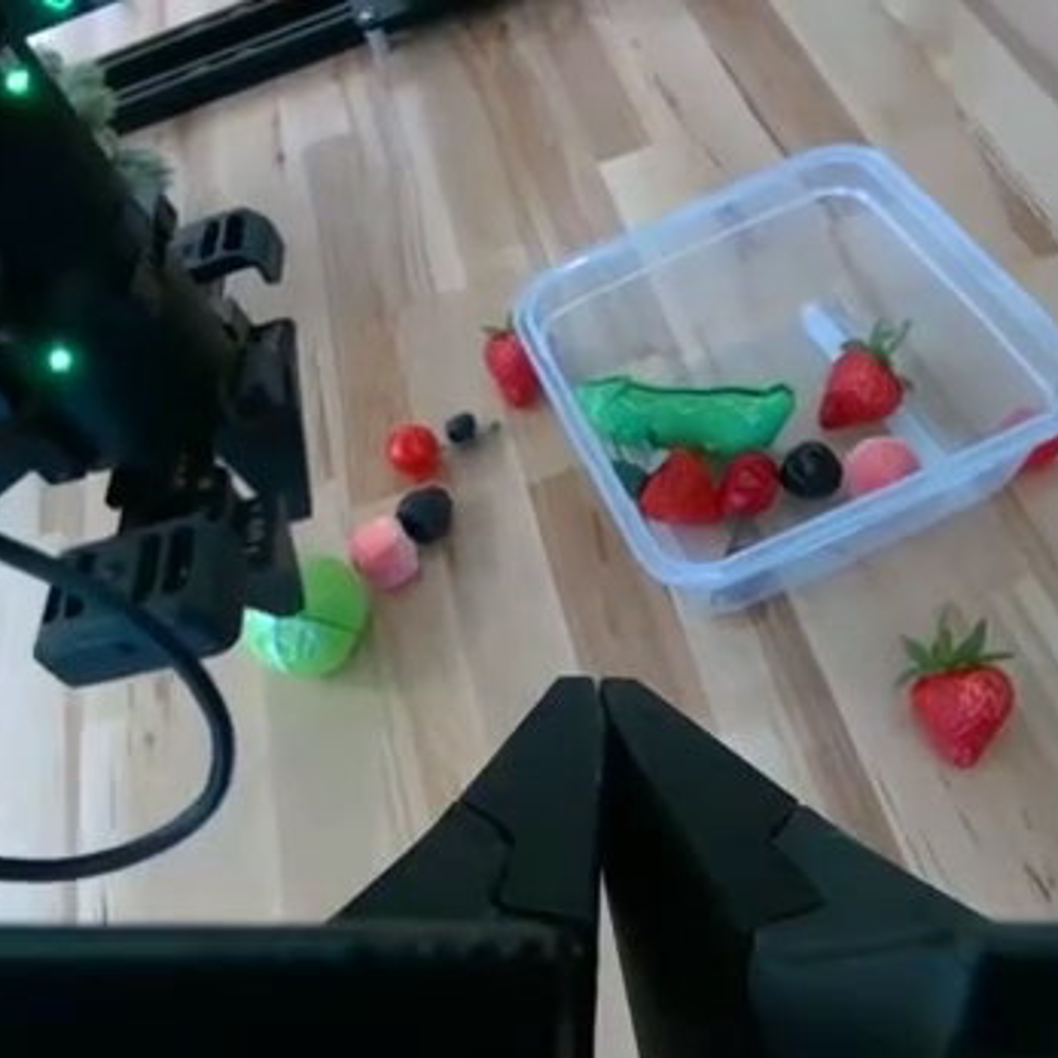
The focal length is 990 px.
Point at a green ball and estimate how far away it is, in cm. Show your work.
Pixel: (303, 644)
Endpoints: (267, 664), (360, 581)
Span in the image = √((360 − 267)² + (664 − 581)²) = 125 px
True span ≈ 5.2 cm
Depth = focal length × true span / span in the image = 990 × 5.2 / 125 = 41.2 cm
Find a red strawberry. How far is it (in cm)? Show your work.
Pixel: (504, 355)
Endpoints: (489, 327), (528, 403)
Span in the image = √((528 − 489)² + (403 − 327)²) = 85 px
True span ≈ 4.1 cm
Depth = focal length × true span / span in the image = 990 × 4.1 / 85 = 47.8 cm
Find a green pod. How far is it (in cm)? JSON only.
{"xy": [721, 422], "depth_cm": 41.3}
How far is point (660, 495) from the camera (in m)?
0.415
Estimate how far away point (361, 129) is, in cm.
62.3
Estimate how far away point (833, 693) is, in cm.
36.1
